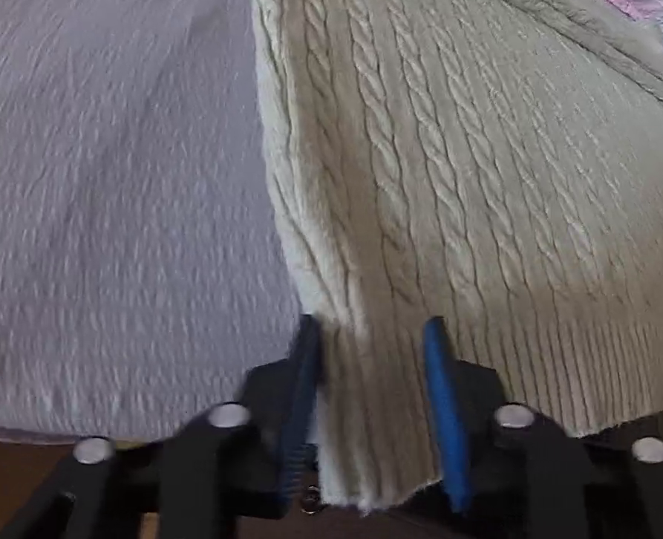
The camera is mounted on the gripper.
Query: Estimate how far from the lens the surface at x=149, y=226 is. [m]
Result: 0.122m
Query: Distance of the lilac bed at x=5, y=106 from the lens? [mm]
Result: 112mm
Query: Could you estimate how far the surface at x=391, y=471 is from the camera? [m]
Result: 0.114m
